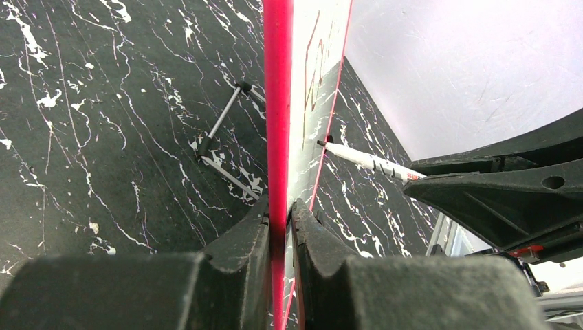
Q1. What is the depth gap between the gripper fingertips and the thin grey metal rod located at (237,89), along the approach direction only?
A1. 243 mm.

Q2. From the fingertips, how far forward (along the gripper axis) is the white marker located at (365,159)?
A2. 52 mm.

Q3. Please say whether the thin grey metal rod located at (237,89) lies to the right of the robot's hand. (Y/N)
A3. N.

